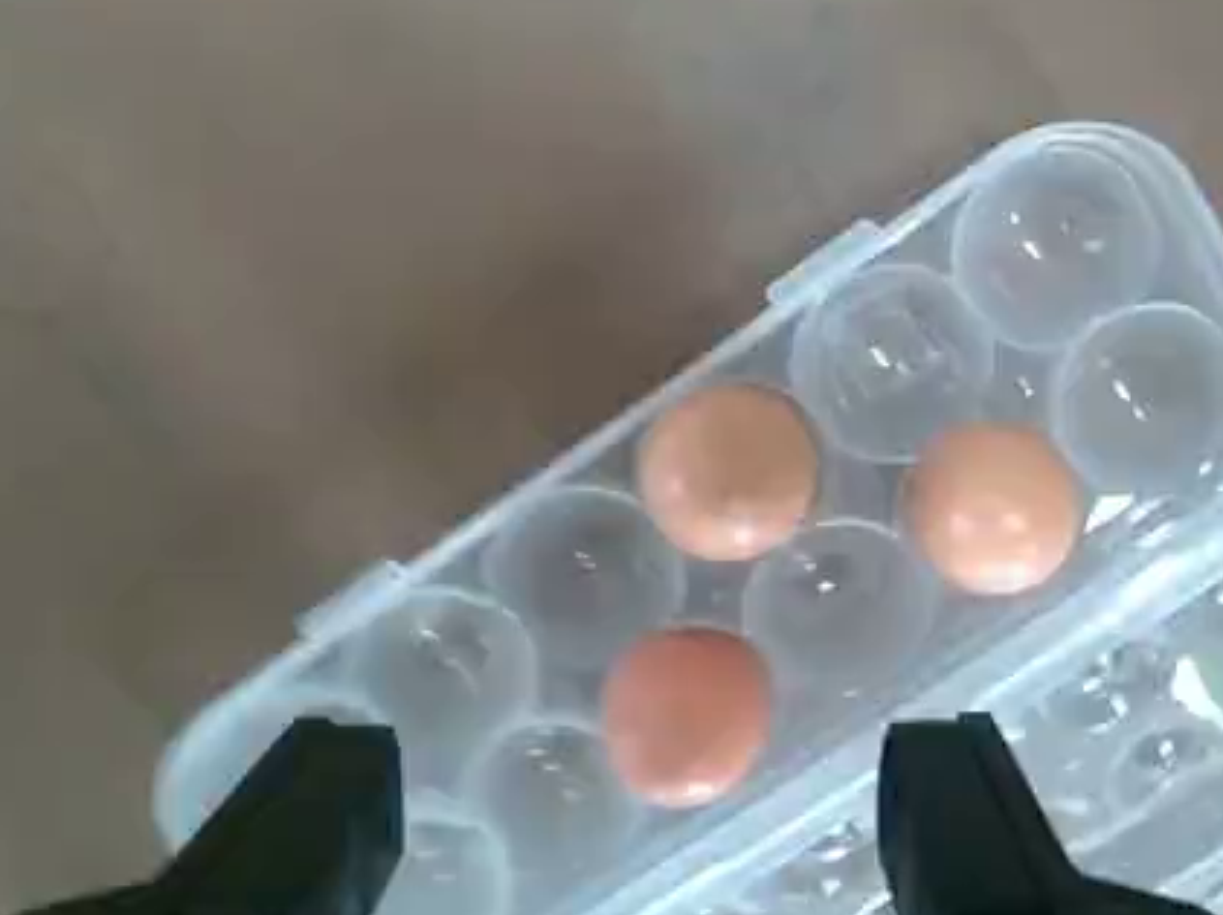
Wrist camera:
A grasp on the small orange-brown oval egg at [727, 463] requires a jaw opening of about 4.3 centimeters.
